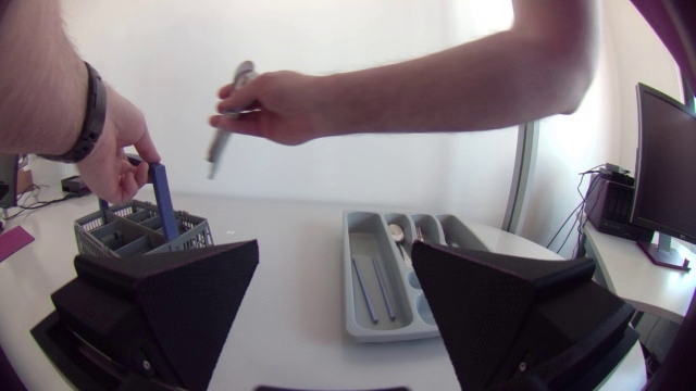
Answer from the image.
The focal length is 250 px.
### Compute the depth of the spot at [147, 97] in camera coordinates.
28.1 inches.

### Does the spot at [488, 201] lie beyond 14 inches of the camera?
Yes.

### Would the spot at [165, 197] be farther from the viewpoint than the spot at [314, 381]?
Yes.

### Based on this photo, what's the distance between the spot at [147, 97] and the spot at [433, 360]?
44.6 inches.

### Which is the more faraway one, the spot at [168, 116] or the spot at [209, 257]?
The spot at [168, 116].

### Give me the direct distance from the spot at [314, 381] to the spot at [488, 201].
35.4 inches.

